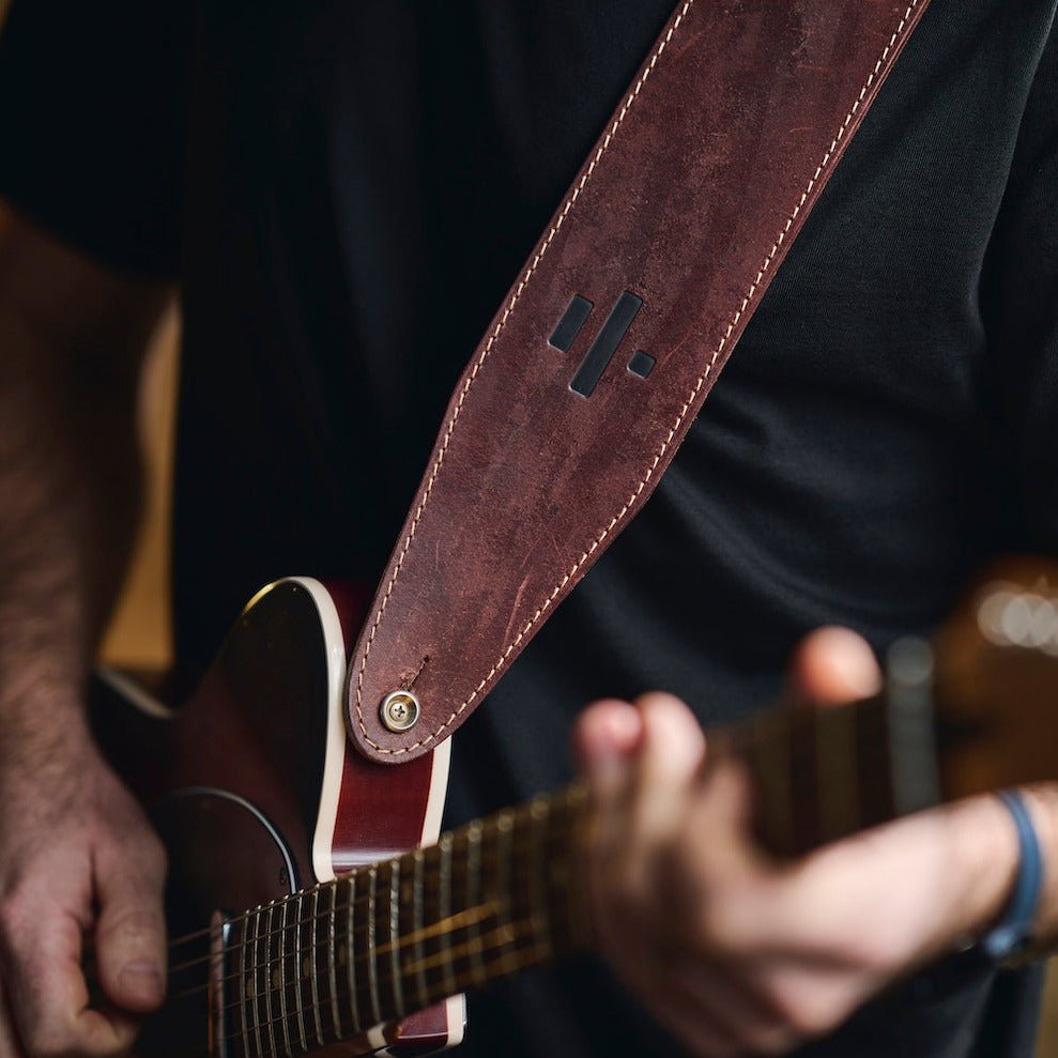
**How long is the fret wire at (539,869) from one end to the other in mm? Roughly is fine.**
55 mm

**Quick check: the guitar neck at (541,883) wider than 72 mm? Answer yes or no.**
No

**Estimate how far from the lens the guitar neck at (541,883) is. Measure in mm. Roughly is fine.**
587 mm

